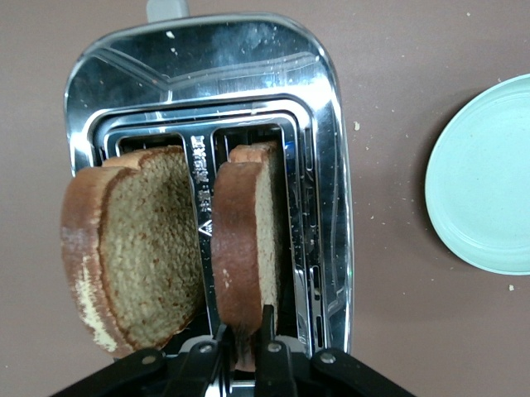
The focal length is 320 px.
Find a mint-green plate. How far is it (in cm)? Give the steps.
Pixel: (477, 181)
Edge pixels: (477, 96), (477, 266)
Size in pixels = 266 - 96 = 170 px
Actual size ~ 17.5 cm
Distance = focal length * actual size / size in pixels = 320 * 17.5 / 170 = 32.9 cm
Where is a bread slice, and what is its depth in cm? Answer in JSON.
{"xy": [247, 203], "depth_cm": 12.9}
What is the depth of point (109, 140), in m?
0.170
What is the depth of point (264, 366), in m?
0.104
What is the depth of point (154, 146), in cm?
18.0
